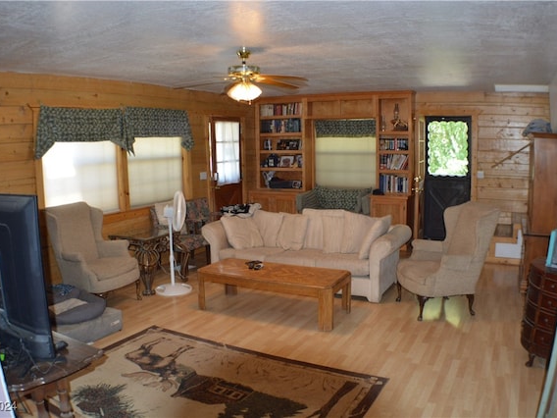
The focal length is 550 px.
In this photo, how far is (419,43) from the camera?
412cm

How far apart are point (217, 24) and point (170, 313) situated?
325cm

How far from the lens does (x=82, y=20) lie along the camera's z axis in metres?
3.23

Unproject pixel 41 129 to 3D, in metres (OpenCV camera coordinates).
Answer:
(-2.54, -0.86, 5.87)

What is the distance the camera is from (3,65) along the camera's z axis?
5.07m

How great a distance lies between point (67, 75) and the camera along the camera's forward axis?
19.8 ft

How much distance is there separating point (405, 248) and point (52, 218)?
5196 millimetres

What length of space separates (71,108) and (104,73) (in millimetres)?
692

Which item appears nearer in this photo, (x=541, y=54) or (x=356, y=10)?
(x=356, y=10)

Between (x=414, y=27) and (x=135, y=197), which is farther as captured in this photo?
(x=135, y=197)

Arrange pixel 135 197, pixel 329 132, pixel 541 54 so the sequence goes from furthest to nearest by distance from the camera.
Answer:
pixel 329 132 → pixel 135 197 → pixel 541 54

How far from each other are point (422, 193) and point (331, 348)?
16.5 feet

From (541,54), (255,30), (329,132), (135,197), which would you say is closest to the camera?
(255,30)

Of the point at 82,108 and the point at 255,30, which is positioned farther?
the point at 82,108

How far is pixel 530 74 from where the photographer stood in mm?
5909

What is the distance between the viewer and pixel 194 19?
3.27m

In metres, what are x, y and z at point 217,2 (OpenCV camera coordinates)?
(-0.32, -1.08, 2.87)

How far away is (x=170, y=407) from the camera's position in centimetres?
371

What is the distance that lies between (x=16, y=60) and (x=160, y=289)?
2.90m

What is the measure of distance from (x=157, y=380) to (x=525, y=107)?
658 cm

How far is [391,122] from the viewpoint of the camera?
868 cm

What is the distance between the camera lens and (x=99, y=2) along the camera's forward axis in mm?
2827

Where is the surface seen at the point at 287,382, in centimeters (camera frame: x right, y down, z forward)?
(7, 128, 404)
